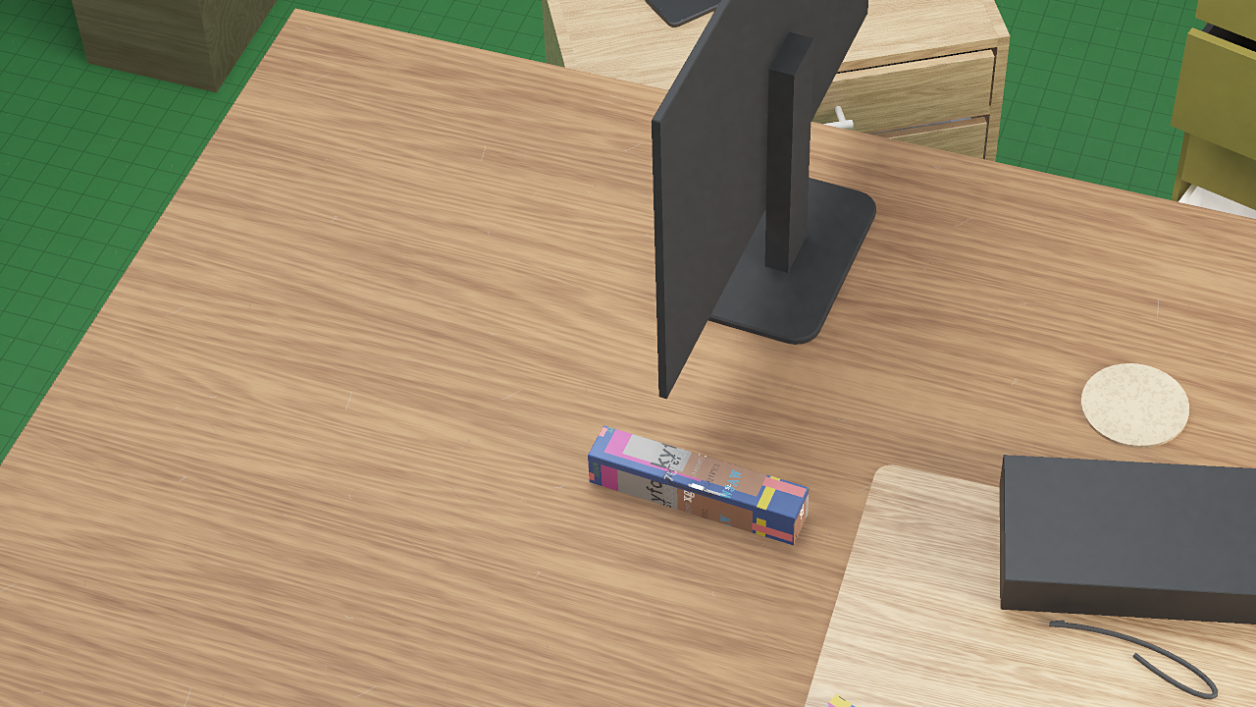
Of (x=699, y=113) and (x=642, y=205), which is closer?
(x=699, y=113)

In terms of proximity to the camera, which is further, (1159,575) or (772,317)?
(772,317)

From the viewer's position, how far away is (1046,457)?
2.34m

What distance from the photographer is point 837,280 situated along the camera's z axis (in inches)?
99.92

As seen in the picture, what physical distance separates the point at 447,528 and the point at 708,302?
32.5cm

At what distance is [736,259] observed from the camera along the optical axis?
244.0 cm

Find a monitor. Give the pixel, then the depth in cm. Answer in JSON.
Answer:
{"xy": [752, 180], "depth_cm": 241.2}

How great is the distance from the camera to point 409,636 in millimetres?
2280

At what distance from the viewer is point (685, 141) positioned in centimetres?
215.7

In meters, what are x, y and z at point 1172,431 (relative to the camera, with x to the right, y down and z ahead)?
(0.520, 0.075, 2.406)

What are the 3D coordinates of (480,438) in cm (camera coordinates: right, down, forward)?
(-14.2, 8.2, 242.9)

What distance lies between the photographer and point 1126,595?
2246mm

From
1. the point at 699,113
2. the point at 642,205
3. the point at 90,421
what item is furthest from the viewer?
the point at 642,205

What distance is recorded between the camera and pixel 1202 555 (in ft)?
7.41

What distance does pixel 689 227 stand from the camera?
224.6 centimetres

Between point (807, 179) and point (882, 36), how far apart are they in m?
0.56

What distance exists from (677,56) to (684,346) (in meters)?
0.74

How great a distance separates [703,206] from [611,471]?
27.3 centimetres
